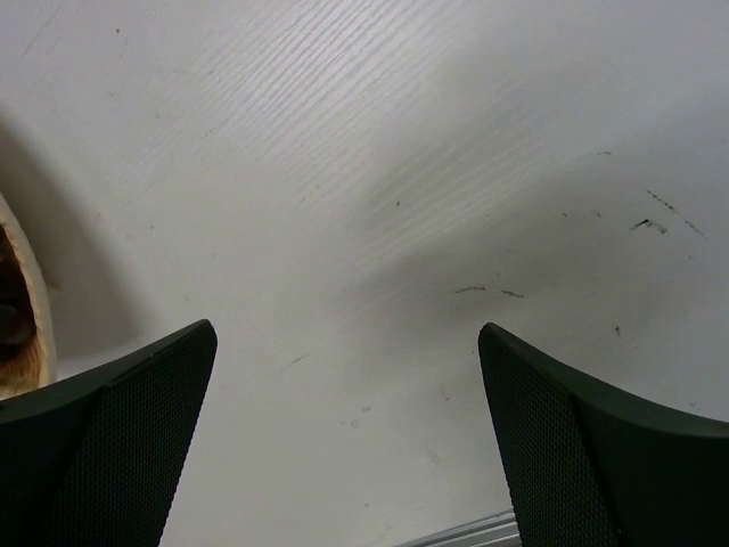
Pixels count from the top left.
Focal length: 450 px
What depth would a depth sensor at the camera report for the point at x=288, y=217?
=> approx. 0.239 metres
The point at x=480, y=79 and the point at x=139, y=415: which is further from the camera?
=> the point at x=480, y=79
Tell me how far into the scene the point at x=695, y=352 sits, measured from the camera.
=> approx. 0.218 metres
Quick one: depth of the point at x=492, y=117?
=> approx. 0.199 metres
How far from the point at x=286, y=27 is the point at x=492, y=117?
=> approx. 0.103 metres
What depth would a depth sensor at the camera report for the point at x=286, y=27?
=> approx. 0.204 metres
